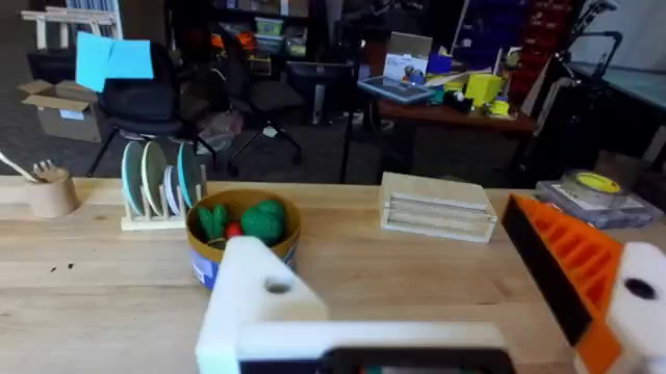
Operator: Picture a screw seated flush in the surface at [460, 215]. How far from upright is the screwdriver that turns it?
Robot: about 58°
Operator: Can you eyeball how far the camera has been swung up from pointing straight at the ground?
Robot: about 61°
